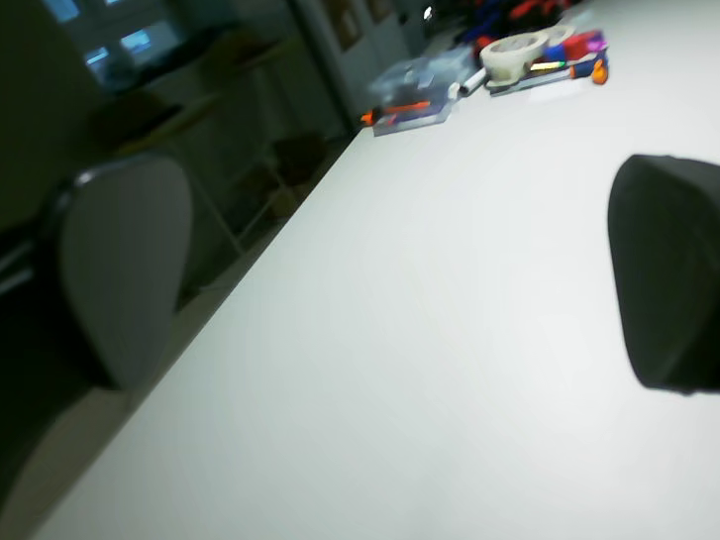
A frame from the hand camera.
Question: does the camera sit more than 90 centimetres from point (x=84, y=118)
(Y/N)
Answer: Y.

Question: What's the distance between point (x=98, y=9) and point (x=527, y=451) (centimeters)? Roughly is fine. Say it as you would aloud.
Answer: Two hundred sixty-five centimetres.

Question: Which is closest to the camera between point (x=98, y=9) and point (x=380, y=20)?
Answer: Point (x=98, y=9).

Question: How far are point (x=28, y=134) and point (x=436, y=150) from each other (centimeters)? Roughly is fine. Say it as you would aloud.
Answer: One hundred sixty-three centimetres.

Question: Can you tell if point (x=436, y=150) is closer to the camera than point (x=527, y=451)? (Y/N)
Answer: N.

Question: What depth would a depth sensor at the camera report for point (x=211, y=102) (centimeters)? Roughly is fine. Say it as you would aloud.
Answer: One hundred ninety-eight centimetres.

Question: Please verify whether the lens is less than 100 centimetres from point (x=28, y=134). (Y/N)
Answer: N.

